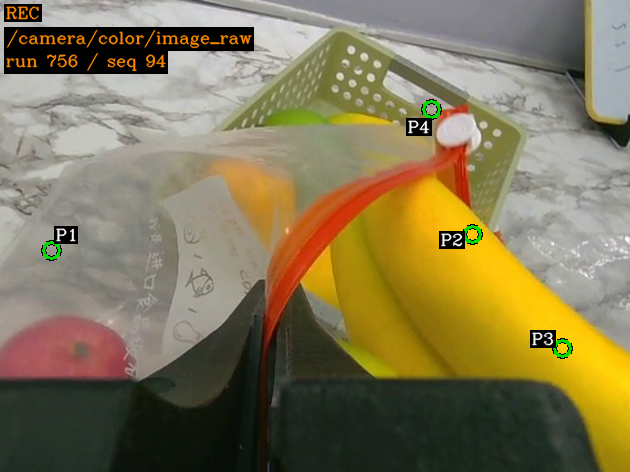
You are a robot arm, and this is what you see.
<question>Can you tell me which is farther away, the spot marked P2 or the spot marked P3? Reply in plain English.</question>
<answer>That would be the spot marked P2.</answer>
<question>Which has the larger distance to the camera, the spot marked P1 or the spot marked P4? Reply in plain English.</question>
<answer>The spot marked P4 sits farther back.</answer>
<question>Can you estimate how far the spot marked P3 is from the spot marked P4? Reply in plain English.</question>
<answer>About 51 centimeters apart.</answer>
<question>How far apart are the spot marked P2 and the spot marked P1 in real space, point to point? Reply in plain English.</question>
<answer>Around 30 centimeters.</answer>
